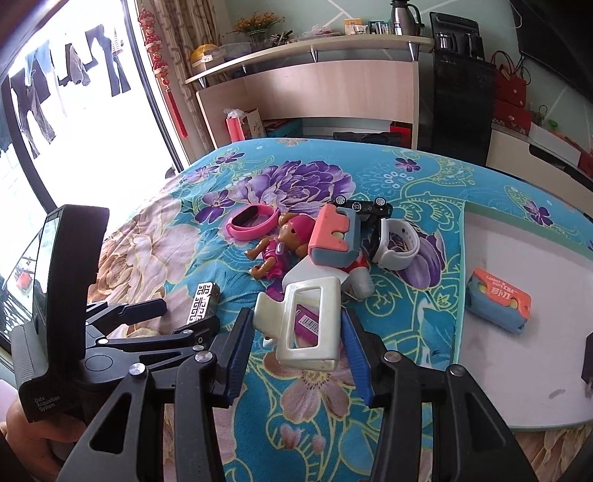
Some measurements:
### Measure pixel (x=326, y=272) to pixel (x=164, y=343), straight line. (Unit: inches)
roughly 5.3 in

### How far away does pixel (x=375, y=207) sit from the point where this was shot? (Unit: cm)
roughly 23.0 cm

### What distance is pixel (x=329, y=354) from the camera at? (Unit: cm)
roughly 9.9 cm

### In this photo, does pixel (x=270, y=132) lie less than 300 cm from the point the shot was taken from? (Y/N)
Y

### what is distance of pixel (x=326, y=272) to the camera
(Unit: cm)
roughly 18.4 cm

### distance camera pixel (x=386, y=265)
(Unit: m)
roughly 0.196 m

